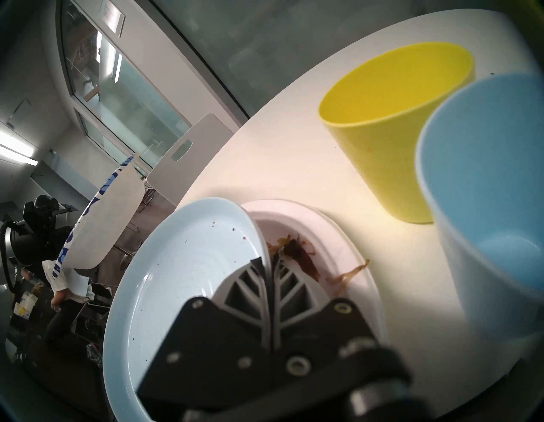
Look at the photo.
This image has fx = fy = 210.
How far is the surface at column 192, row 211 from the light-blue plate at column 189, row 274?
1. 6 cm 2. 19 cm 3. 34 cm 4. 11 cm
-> 1. 6 cm
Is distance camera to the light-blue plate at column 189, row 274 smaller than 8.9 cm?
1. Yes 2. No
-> 2. No
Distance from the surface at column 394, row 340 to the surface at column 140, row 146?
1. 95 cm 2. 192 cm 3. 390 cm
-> 3. 390 cm
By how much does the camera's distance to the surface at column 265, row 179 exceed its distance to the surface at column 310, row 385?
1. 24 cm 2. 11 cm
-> 1. 24 cm
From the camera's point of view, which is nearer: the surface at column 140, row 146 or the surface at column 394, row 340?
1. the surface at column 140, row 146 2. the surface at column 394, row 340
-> 2. the surface at column 394, row 340
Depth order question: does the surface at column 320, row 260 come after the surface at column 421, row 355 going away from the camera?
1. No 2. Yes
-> 2. Yes
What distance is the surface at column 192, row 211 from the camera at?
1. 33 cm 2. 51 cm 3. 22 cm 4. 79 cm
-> 3. 22 cm
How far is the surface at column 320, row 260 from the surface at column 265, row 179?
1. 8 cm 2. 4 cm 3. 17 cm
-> 3. 17 cm
